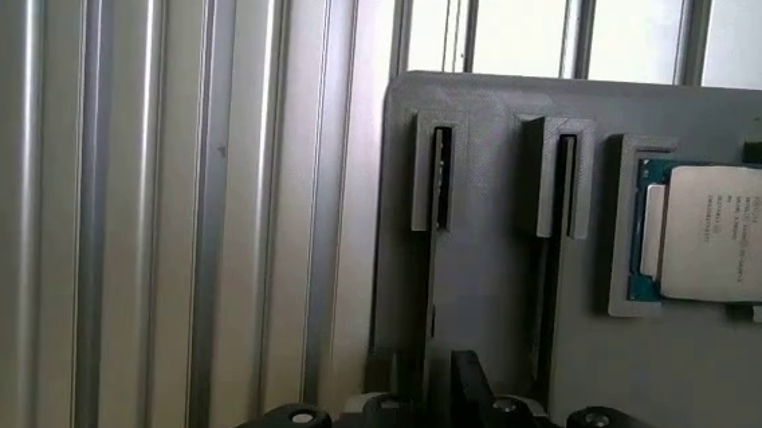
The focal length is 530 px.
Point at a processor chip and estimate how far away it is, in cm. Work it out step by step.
Location: (715, 234)
Endpoints: (719, 302), (729, 167)
Span in pixels = sqrt((729 - 719)^2 + (302 - 167)^2) = 135 px
True span: about 4.2 cm
Depth = focal length * true span / span in pixels = 530 * 4.2 / 135 = 16.5 cm
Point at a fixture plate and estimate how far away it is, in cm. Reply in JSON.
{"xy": [662, 397], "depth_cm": 18.1}
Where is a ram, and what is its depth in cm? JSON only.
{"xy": [429, 291], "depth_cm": 15.8}
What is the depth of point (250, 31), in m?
0.178
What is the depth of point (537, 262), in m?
0.177
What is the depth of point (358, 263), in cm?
18.4
